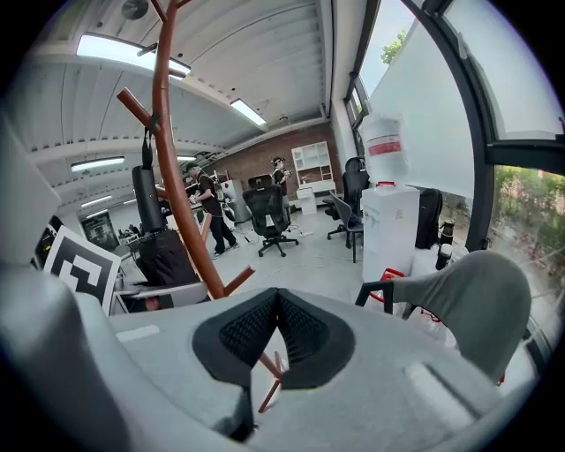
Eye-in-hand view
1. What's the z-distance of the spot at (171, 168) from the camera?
Around 17 cm.
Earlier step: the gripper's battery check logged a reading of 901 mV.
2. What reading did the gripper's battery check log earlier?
The battery check logged a reading of 901 mV.
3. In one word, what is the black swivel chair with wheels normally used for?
Sitting
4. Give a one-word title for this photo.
Office
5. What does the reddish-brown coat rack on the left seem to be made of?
It seems to be made of wood.
